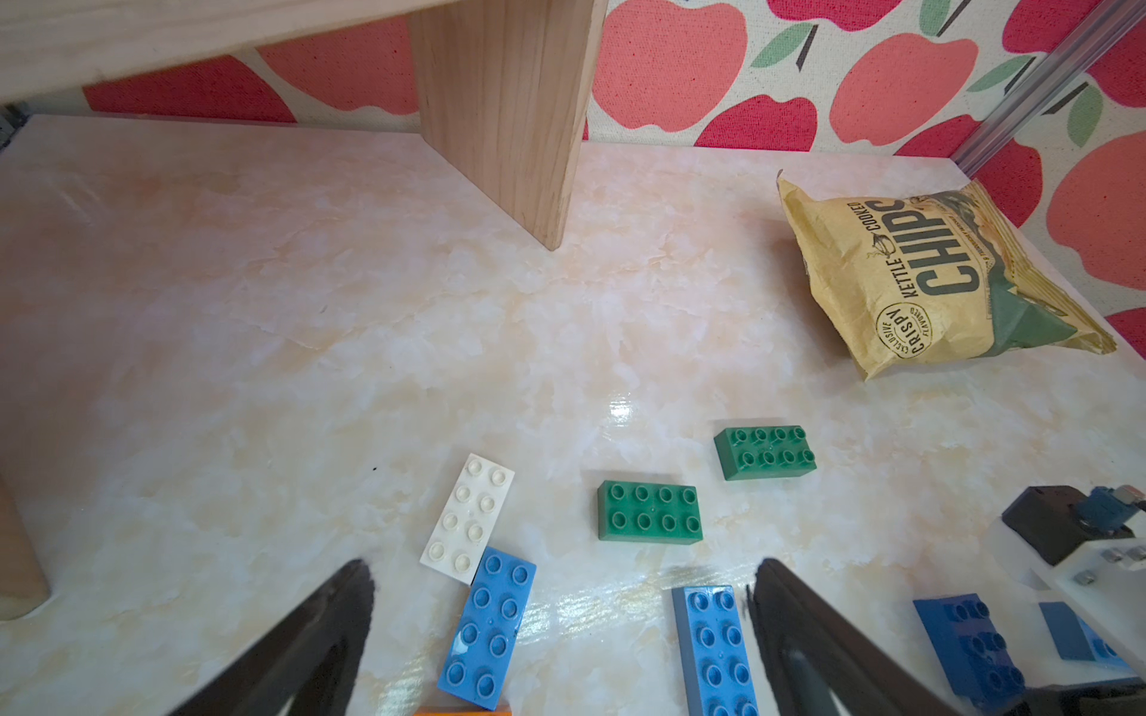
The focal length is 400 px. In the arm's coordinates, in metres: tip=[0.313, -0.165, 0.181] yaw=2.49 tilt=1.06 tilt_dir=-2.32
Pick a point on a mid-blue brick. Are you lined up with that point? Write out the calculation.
Mid-blue brick: at (489, 626)
Going straight down, the gripper lands at: (521, 610)
Gap right in the image: about -0.017 m
Gap up in the image: about -0.006 m
Image right, in the arm's axes = (cos(yaw), sin(yaw)) = (cos(2.49), sin(2.49)) = (-0.795, 0.606)
Image up, in the arm's axes = (-sin(yaw), cos(yaw)) = (-0.606, -0.795)
Move = gap right * image right + gap up * image up = -0.017 * (-0.795, 0.606) + (-0.006) * (-0.606, -0.795) = (0.017, -0.006) m
Goal = tip + move = (0.313, -0.165) + (0.017, -0.006) = (0.330, -0.171) m
Distance to move = sqrt(0.017^2 + (-0.006)^2) = 0.018 m
Lined up (within 0.02 m)? 0.018 < 0.02, so yes
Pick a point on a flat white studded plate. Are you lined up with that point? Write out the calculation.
Flat white studded plate: at (468, 517)
Going straight down, the gripper lands at: (521, 610)
Gap right in the image: about -0.034 m
Gap up in the image: about 0.045 m
Image right, in the arm's axes = (cos(yaw), sin(yaw)) = (cos(2.49), sin(2.49)) = (-0.795, 0.606)
Image up, in the arm's axes = (-sin(yaw), cos(yaw)) = (-0.606, -0.795)
Move = gap right * image right + gap up * image up = -0.034 * (-0.795, 0.606) + 0.045 * (-0.606, -0.795) = (0.000, -0.056) m
Goal = tip + move = (0.313, -0.165) + (0.000, -0.056) = (0.313, -0.221) m
Distance to move = sqrt(0.000^2 + (-0.056)^2) = 0.056 m
Lined up (within 0.02 m)? 0.056 >= 0.02, so no
